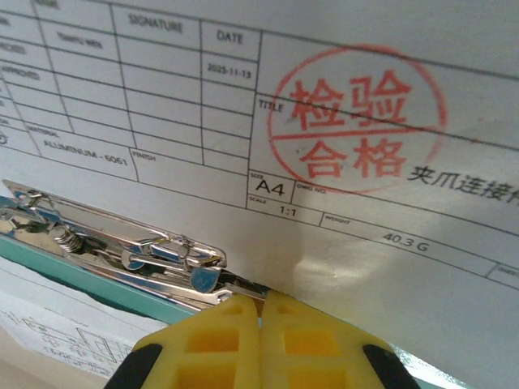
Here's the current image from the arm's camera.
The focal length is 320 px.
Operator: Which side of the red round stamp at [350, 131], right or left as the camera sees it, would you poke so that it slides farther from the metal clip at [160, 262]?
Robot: Left.
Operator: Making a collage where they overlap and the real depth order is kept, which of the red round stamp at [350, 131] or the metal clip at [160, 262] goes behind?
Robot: The metal clip.
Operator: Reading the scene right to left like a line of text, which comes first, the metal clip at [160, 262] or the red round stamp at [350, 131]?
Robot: The red round stamp.
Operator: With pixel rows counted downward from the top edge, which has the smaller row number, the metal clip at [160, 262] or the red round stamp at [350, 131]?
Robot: The red round stamp.
